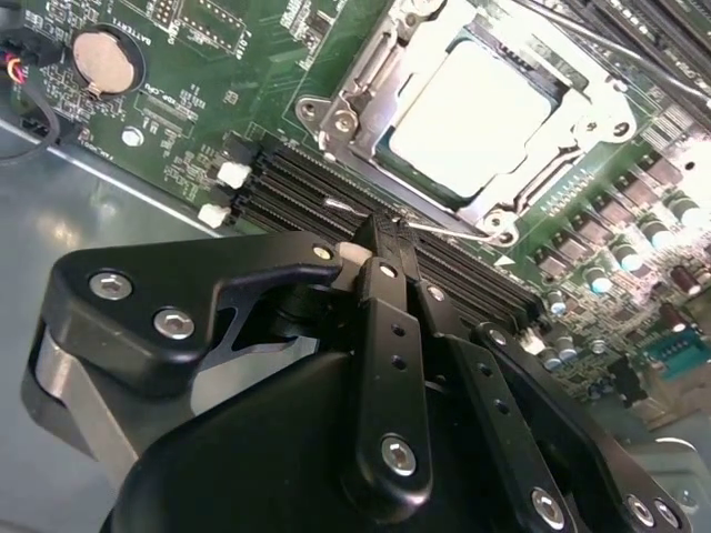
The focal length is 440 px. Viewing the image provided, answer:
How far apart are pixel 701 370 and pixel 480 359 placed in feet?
0.555

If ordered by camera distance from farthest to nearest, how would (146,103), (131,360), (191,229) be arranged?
(191,229) → (146,103) → (131,360)

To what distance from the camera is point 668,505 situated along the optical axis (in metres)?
0.082

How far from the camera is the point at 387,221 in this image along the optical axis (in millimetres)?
153

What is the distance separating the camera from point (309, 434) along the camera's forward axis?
0.067 meters

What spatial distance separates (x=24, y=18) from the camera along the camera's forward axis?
0.476 ft

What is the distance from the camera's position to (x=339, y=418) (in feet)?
0.237

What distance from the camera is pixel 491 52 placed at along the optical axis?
0.136 m

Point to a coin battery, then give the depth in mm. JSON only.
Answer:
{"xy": [107, 61], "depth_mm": 145}

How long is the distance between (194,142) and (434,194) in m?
0.094

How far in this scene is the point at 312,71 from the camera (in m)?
0.148

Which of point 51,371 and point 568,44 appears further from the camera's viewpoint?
point 568,44

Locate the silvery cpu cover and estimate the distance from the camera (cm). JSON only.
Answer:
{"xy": [360, 82], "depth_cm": 14.4}

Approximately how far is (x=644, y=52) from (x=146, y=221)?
7.14 inches

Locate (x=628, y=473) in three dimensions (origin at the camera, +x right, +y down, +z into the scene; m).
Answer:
(0.054, 0.041, 0.085)

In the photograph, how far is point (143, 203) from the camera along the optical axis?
0.572 feet

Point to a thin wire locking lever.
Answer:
[456,231]

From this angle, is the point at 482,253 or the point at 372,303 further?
the point at 482,253

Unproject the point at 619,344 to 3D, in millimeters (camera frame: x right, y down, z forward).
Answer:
(131, 40, 215)

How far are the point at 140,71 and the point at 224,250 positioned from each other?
97mm
